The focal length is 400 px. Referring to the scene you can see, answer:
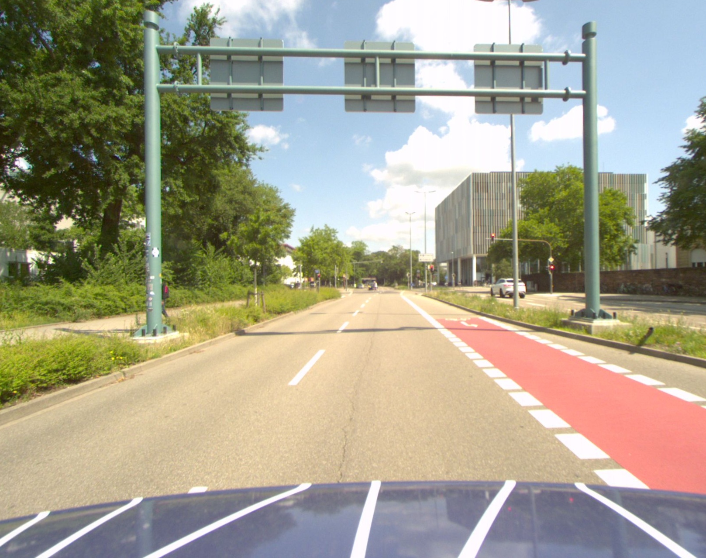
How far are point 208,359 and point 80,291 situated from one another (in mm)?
10266

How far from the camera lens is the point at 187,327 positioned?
1141 centimetres

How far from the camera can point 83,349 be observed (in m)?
7.06

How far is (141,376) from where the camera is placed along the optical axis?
7.40m

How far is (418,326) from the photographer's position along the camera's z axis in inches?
540

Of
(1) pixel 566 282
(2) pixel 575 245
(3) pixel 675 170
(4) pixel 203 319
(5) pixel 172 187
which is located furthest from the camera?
(2) pixel 575 245

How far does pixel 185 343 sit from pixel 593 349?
9379 mm

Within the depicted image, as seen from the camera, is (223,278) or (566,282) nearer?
(223,278)

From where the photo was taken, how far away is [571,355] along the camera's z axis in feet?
25.3

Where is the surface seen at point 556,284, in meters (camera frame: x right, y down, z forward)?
(25.16, 0.76, 47.58)

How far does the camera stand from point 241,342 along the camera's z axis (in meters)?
11.6

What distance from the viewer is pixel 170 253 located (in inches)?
982

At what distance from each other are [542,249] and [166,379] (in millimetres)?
45946

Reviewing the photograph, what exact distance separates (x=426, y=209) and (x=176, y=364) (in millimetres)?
42084

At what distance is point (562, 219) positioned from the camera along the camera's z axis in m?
46.3

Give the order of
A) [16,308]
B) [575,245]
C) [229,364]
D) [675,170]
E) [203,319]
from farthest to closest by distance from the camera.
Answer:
1. [575,245]
2. [675,170]
3. [16,308]
4. [203,319]
5. [229,364]

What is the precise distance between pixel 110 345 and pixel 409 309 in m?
15.4

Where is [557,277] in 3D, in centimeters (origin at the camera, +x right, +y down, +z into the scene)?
(2515, -15, 4714)

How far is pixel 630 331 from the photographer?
8723 millimetres

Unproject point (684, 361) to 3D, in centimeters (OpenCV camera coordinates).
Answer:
(546, 136, 618)

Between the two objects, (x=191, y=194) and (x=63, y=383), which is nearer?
(x=63, y=383)

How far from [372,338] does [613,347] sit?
19.5 ft

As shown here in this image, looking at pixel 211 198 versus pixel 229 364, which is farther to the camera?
pixel 211 198
